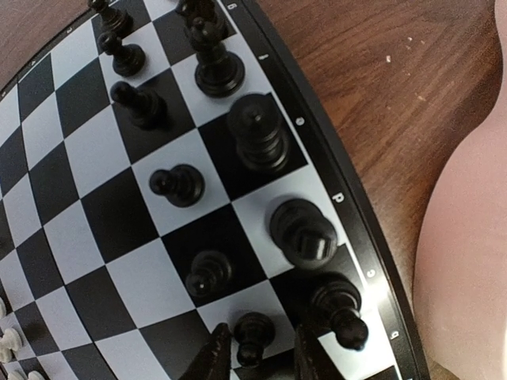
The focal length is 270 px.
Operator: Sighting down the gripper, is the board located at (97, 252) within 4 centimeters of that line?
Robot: no
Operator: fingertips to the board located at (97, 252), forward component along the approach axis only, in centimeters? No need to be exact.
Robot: 2 centimeters
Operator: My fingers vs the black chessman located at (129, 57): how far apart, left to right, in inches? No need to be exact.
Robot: left: 2 inches
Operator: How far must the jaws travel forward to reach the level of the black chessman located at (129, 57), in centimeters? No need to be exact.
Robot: 5 centimeters
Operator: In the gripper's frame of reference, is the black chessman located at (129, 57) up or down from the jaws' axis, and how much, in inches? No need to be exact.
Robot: up: 4 inches
